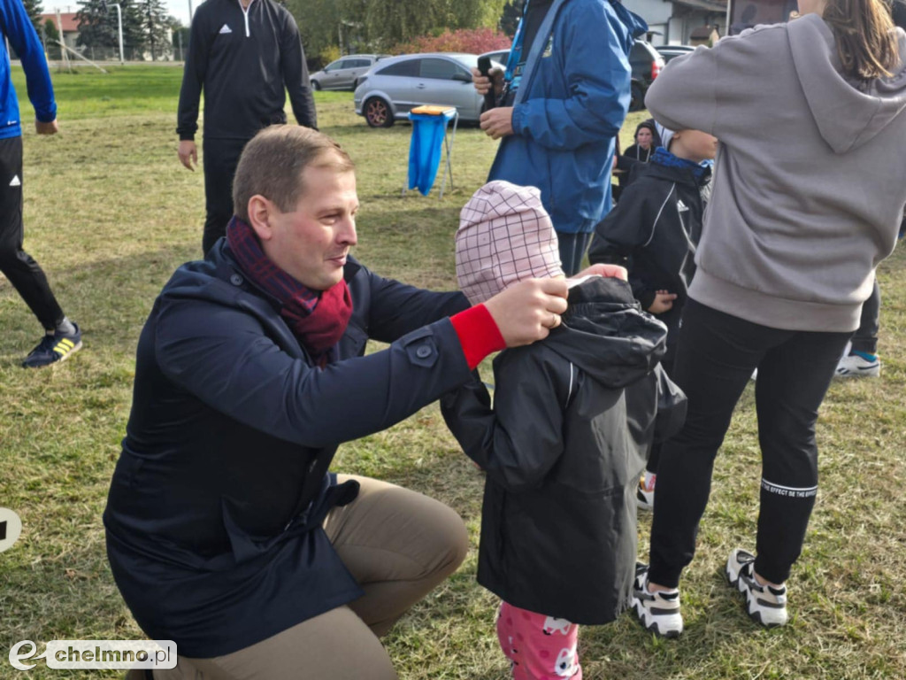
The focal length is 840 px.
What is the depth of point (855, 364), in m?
4.61
